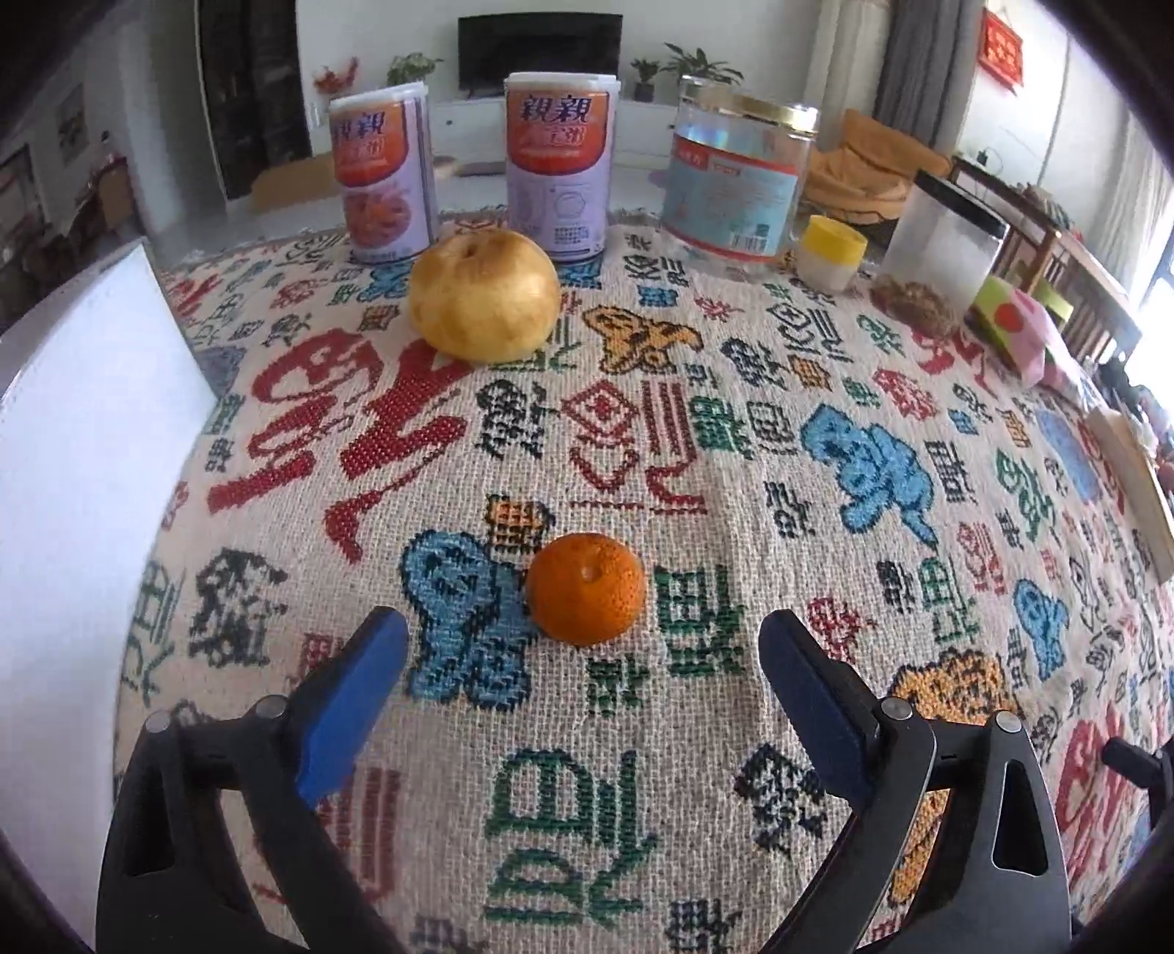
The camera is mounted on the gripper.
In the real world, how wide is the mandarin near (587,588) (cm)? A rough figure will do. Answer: 3 centimetres.
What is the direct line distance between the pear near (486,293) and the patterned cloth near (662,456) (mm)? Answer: 89 millimetres.
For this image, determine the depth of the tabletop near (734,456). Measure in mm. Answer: 166 millimetres.
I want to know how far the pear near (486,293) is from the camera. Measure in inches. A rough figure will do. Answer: 6 inches.
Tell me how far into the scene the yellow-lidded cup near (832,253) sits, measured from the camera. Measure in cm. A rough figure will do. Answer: 24 centimetres.
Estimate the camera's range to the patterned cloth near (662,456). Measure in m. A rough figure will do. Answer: 0.16 metres.
